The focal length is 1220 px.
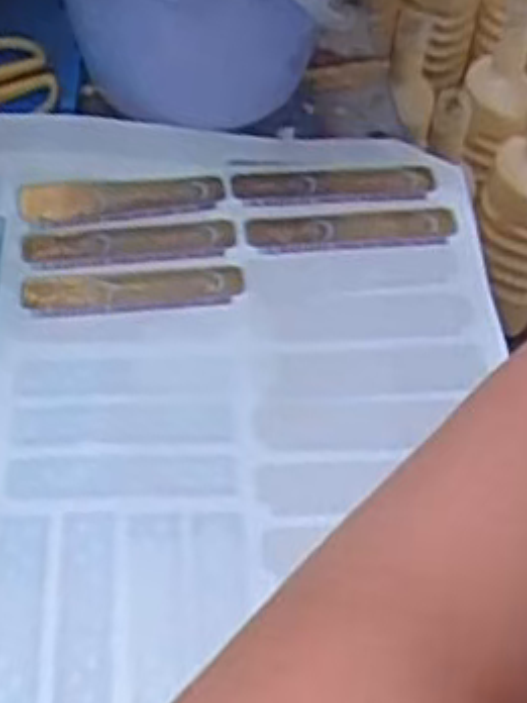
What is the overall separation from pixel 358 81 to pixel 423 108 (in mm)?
655

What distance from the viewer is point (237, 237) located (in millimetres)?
541

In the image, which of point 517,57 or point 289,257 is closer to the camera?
point 289,257

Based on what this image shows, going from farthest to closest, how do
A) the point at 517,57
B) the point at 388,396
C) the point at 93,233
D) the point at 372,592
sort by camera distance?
the point at 517,57, the point at 93,233, the point at 388,396, the point at 372,592

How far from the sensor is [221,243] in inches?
21.16

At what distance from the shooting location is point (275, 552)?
1.429 ft

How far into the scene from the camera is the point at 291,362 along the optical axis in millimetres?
494

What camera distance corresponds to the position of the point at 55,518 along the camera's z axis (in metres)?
0.44

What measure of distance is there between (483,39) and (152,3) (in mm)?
1061

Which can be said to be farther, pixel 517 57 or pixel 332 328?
pixel 517 57

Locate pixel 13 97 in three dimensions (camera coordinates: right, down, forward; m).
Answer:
(-0.120, -0.121, 0.582)

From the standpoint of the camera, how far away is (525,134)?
1227 mm

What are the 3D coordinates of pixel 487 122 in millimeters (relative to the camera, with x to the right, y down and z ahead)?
(217, -223, 1212)

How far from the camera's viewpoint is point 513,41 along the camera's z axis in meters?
1.28

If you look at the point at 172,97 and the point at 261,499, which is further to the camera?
the point at 172,97

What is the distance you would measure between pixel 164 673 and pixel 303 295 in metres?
0.18

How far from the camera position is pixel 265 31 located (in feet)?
1.71

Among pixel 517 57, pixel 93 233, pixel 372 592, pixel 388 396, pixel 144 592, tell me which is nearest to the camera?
pixel 372 592

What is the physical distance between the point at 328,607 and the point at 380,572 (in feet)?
0.06

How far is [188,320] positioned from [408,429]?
0.10m

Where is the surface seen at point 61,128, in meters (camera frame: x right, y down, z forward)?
(-0.092, -0.101, 0.553)

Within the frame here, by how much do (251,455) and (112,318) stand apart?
0.297 ft

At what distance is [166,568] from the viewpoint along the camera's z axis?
428 millimetres
